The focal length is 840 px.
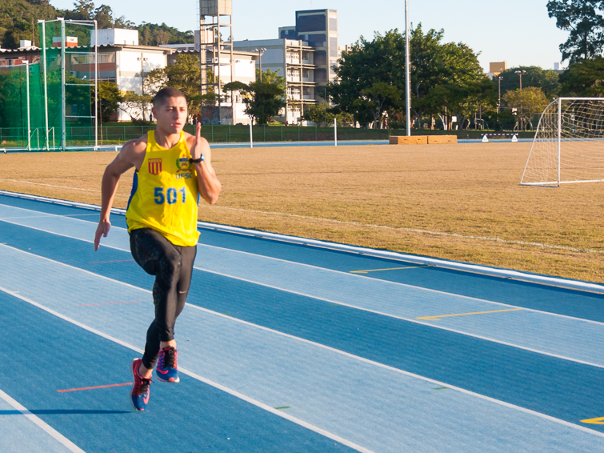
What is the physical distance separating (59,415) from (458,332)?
10.4 feet

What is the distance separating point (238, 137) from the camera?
77503 millimetres

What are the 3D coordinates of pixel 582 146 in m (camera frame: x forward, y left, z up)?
(48.02, -15.93, 4.58)

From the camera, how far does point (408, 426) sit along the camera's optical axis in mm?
4421

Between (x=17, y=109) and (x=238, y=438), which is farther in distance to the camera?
(x=17, y=109)

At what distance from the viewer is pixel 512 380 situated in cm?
523

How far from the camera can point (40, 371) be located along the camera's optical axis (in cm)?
545

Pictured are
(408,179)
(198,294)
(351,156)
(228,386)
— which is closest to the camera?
(228,386)

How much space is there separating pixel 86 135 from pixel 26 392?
5564 cm

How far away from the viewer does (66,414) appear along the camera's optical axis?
181 inches

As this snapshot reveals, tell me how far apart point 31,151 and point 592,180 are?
115 feet

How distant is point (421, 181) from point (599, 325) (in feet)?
56.1

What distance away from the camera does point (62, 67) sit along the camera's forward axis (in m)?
45.4

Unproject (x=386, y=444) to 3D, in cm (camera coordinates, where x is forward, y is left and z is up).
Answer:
(416, -42, -108)

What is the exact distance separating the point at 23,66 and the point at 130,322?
45.9 metres

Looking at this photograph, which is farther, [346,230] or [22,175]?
[22,175]

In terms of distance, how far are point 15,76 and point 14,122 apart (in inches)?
110

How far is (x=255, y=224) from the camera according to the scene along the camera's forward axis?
1361 cm

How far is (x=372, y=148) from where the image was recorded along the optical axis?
5435 centimetres

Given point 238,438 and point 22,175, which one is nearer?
point 238,438

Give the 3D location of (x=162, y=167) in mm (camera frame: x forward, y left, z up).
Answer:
(4416, 735, 310)

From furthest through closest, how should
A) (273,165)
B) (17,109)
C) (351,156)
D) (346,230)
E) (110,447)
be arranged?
(17,109) → (351,156) → (273,165) → (346,230) → (110,447)

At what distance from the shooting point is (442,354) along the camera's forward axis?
230 inches
